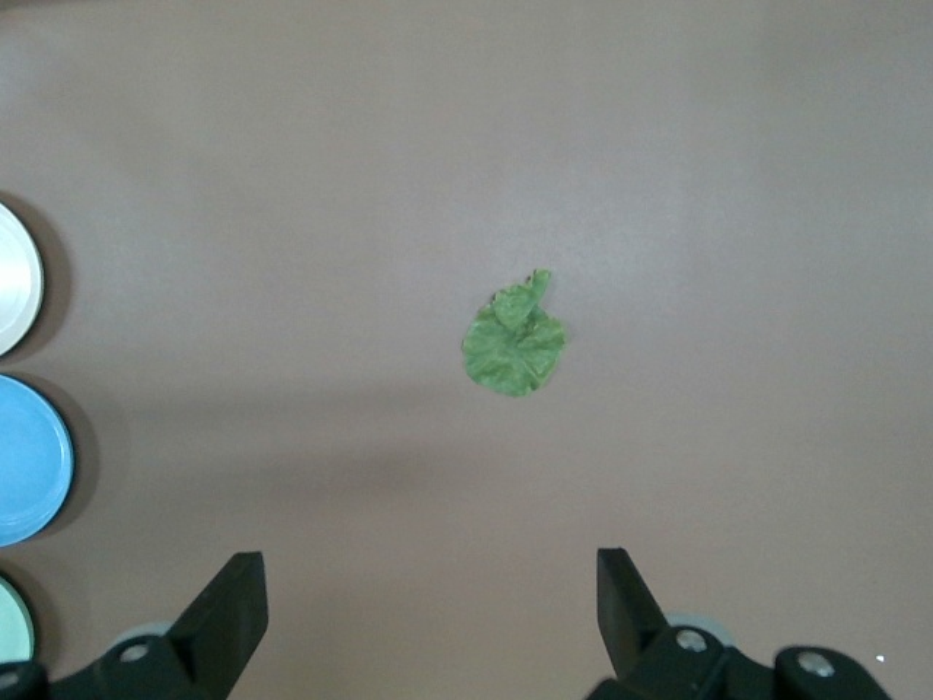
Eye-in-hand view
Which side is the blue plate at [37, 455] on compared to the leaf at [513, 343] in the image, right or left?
Left.
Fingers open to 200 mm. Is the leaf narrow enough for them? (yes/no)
Yes.
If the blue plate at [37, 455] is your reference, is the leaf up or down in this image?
Up.
